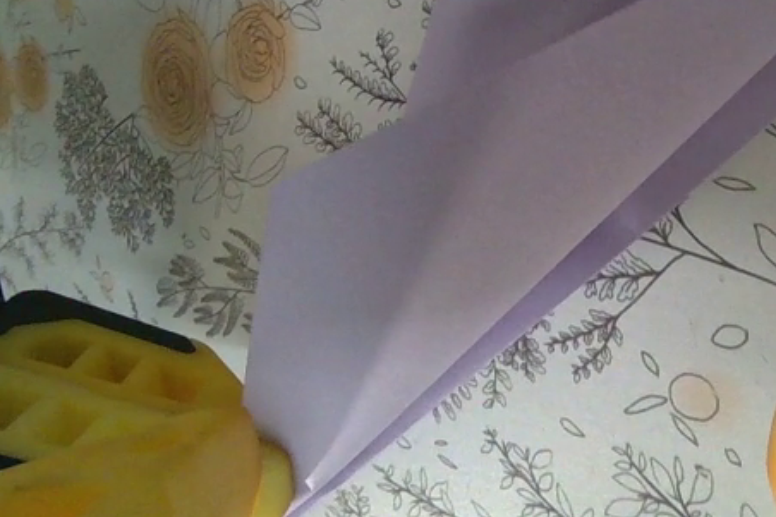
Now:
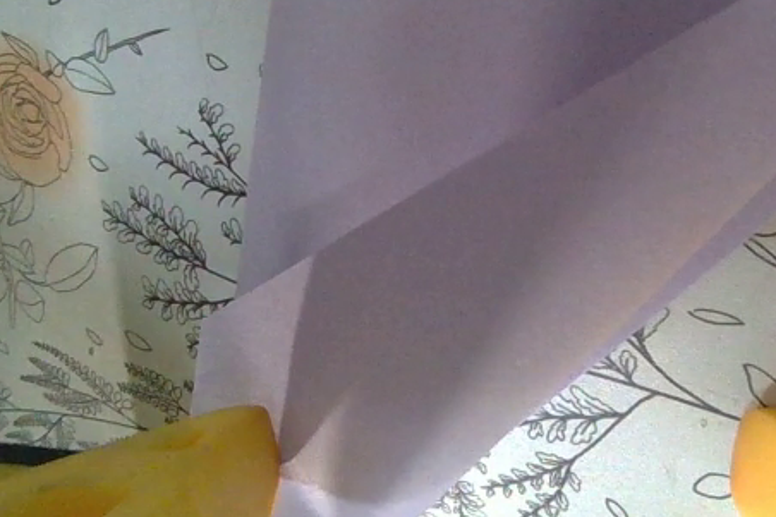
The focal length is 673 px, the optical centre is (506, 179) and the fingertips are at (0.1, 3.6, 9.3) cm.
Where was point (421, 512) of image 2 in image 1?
[495, 370]
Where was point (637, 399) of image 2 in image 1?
[671, 258]
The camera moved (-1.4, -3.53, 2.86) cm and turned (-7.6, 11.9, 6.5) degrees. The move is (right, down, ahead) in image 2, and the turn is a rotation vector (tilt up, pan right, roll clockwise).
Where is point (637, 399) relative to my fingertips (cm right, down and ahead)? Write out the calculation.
Same point in image 1: (671, 258)
Lens distortion: small
With the camera's turn undone = (671, 258) rotated by (7.6, -11.9, -6.5) degrees = (530, 157)
Shift in y = 157 - 399 = -242 px
Pixels from centre = 157 - 179 = -22 px
Depth = (focal length × move down - pixels from centre × move ahead) / shift = (673 × (-3.53) - (-22) × 2.86) / (-242) = (-2375.69 - (-62.92)) / (-242) = -2312.77 / (-242) = 9.6 cm
Right of the camera = (x - centre x) × depth / focal length = (637 - 506) × 9.6 / 673 = 1.9 cm
Down from the camera = (y - centre y) × depth / focal length = (399 - 179) × 9.6 / 673 = 3.1 cm
From the fingertips = (right, down, depth) - fingertips = (1.9, 3.1, 9.6) - (0.1, 3.6, 9.3) = (1.8, -0.5, 0.3) cm
Between the fingers? yes
